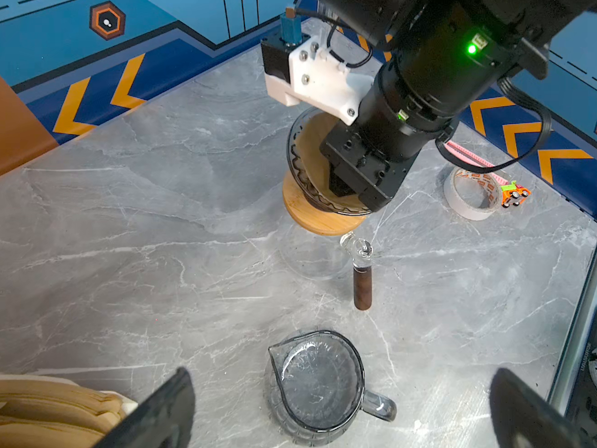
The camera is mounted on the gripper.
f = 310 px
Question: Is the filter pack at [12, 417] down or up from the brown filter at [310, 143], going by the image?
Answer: Down

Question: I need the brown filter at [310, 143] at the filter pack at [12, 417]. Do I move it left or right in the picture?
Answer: Left

